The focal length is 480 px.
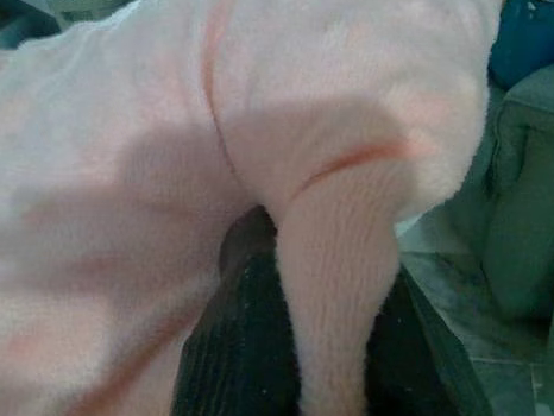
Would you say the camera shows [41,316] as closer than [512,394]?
Yes

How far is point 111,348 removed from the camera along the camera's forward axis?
0.089 m

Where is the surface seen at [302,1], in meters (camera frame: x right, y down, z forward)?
(0.005, -0.042, 0.096)

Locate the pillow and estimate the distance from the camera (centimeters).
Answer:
(337, 263), 6.1 centimeters

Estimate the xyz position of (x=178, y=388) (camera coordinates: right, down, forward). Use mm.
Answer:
(-12, 23, 60)

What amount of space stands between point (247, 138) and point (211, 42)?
2.9cm

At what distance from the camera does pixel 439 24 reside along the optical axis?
0.096 metres

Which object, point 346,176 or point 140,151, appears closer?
point 346,176

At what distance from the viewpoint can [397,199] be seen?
0.220ft

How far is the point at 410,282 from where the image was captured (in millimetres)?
67

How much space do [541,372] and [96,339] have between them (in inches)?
42.32

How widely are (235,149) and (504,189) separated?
91.7 cm

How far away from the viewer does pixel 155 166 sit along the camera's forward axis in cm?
10.0

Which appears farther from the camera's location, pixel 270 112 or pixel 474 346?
pixel 474 346

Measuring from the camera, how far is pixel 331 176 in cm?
6.9

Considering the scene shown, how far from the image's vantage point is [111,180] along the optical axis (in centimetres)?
10.0

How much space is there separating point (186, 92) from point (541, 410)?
3.365 ft

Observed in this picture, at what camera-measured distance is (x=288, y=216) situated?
6.9 cm
